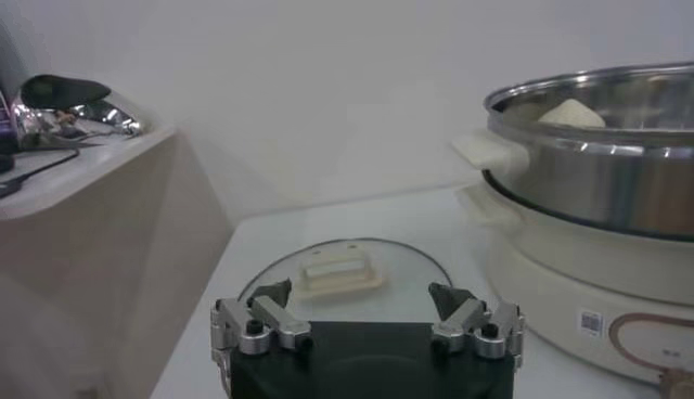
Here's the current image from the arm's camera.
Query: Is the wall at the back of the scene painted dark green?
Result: No, it's whitish.
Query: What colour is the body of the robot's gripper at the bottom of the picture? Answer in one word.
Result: Black
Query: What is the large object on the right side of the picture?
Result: It is an electric cooker with a metal steamer pot on top.
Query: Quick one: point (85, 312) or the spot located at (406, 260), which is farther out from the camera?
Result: point (85, 312)
